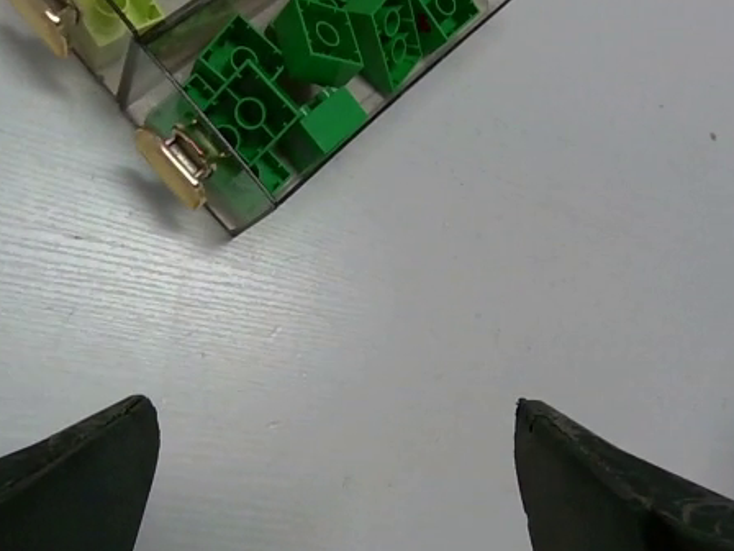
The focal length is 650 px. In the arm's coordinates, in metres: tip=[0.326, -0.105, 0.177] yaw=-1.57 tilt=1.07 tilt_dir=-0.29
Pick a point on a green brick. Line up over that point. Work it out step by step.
Green brick: at (380, 7)
Going straight down, the gripper lands at: (181, 414)
Error right in the picture ~ 0.078 m
Error up in the picture ~ 0.196 m
Picture right, in the arm's axes = (cos(yaw), sin(yaw)) = (cos(-1.57), sin(-1.57)) = (0.001, -1.000)
Picture up, in the arm's axes = (-sin(yaw), cos(yaw)) = (1.000, 0.001)
Move = error right * picture right + error up * picture up = 0.078 * (0.001, -1.000) + 0.196 * (1.000, 0.001) = (0.196, -0.078) m
Goal = tip + move = (0.326, -0.105) + (0.196, -0.078) = (0.522, -0.183) m
Length of the move = sqrt(0.196**2 + (-0.078)**2) = 0.211 m
Already lined up (within 0.02 m)? 0.211 >= 0.02, so no
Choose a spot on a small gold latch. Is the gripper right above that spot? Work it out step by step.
Small gold latch: at (53, 22)
Going straight down, the gripper lands at: (181, 414)
Error right in the picture ~ -0.064 m
Error up in the picture ~ 0.147 m
Picture right, in the arm's axes = (cos(yaw), sin(yaw)) = (cos(-1.57), sin(-1.57)) = (0.001, -1.000)
Picture up, in the arm's axes = (-sin(yaw), cos(yaw)) = (1.000, 0.001)
Move = error right * picture right + error up * picture up = -0.064 * (0.001, -1.000) + 0.147 * (1.000, 0.001) = (0.147, 0.064) m
Goal = tip + move = (0.326, -0.105) + (0.147, 0.064) = (0.473, -0.041) m
Length of the move = sqrt(0.147**2 + 0.064**2) = 0.160 m
Lined up (within 0.02 m)? 0.160 >= 0.02, so no
